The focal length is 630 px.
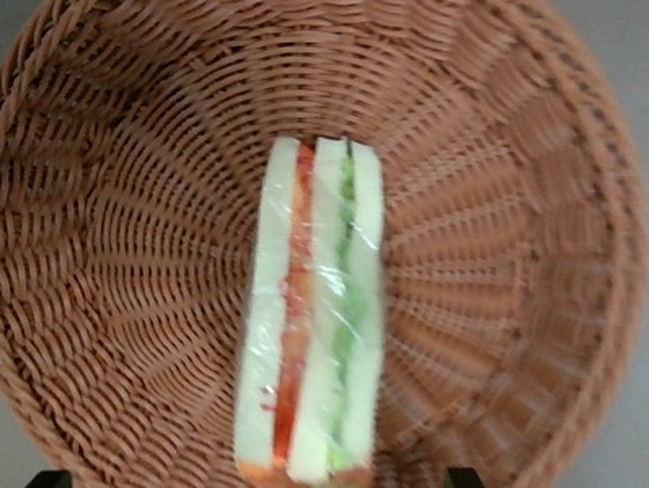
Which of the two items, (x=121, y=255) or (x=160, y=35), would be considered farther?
(x=121, y=255)

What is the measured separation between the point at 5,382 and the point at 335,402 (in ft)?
0.56

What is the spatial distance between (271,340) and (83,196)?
0.476ft

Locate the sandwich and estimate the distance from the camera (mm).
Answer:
[315,319], 227 mm

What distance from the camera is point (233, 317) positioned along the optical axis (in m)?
0.32

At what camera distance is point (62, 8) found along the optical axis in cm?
25.9

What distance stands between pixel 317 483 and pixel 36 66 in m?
0.20

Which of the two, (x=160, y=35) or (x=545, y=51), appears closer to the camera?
(x=545, y=51)

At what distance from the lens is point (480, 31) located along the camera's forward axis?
252mm

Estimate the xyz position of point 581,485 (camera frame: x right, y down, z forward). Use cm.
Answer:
(13.4, 12.5, 32.0)

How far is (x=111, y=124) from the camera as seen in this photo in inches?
12.07

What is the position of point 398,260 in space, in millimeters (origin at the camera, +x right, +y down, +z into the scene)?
(35, 8, 298)

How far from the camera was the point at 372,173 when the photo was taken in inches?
10.74

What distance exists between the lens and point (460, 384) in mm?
305

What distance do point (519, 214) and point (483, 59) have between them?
0.07 meters

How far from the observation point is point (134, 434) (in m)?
0.32

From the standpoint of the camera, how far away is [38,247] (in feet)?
0.99

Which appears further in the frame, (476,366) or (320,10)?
(476,366)
